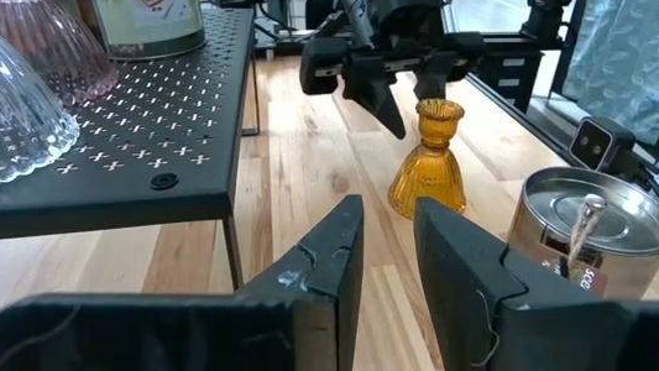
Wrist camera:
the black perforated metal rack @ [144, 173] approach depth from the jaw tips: 4cm.
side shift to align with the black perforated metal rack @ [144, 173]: Left: 9cm.
